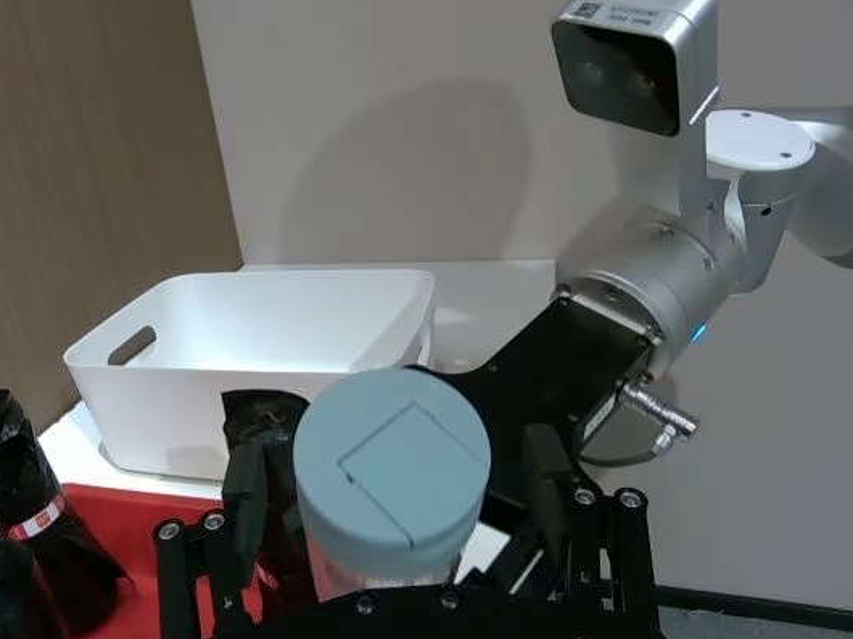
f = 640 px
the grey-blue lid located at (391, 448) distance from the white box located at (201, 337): 0.566 m.
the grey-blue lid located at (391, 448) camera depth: 0.161 m.
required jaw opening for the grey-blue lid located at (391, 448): 0.048 m.
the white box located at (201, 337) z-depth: 0.693 m.
